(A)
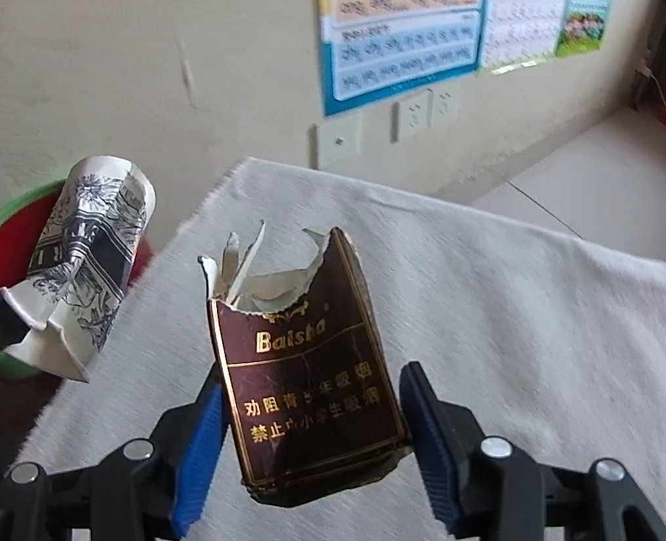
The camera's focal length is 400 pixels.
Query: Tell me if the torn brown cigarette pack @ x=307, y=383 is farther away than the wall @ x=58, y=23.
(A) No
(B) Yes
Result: A
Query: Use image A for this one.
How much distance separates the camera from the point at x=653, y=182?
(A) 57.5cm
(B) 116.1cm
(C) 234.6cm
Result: B
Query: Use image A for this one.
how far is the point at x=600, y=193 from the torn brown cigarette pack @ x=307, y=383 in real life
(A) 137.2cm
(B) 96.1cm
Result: A
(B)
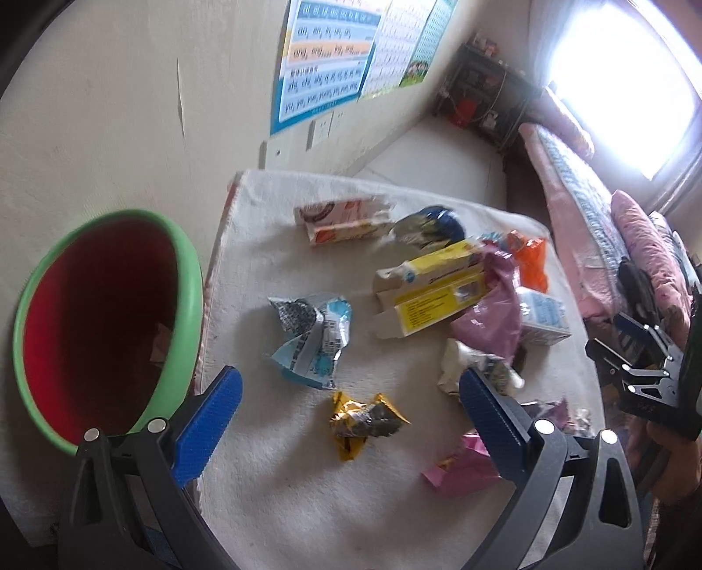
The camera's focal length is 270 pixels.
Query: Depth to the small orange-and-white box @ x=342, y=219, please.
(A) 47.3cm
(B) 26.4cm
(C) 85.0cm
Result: B
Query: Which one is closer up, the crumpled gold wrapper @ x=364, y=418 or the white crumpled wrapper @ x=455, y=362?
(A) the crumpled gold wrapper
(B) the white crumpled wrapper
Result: A
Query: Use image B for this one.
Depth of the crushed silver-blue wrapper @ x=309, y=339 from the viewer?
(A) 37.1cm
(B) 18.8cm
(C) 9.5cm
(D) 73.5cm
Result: B
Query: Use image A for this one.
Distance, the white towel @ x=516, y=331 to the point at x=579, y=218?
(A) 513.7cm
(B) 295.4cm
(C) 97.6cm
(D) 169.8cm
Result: C
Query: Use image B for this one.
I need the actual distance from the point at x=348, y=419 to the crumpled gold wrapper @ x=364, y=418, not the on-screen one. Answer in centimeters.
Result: 1.2cm
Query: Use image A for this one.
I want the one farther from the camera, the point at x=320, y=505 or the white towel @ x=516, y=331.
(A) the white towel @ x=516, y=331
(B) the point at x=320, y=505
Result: A
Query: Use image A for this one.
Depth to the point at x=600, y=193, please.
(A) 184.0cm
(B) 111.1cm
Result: B
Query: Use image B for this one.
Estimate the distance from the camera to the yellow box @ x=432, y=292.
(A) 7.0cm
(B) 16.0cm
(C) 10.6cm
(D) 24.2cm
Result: D
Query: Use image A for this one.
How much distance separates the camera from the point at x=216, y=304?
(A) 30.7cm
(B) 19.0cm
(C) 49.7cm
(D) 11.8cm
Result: D
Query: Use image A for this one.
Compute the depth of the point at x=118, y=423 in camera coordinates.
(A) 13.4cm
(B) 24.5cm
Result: B
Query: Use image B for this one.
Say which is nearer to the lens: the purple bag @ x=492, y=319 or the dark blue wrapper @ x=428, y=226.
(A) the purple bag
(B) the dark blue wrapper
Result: A
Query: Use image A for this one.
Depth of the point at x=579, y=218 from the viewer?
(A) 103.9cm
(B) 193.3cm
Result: A
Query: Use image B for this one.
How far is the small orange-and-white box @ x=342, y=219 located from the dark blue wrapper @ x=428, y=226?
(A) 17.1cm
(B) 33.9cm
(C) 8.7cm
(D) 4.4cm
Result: C
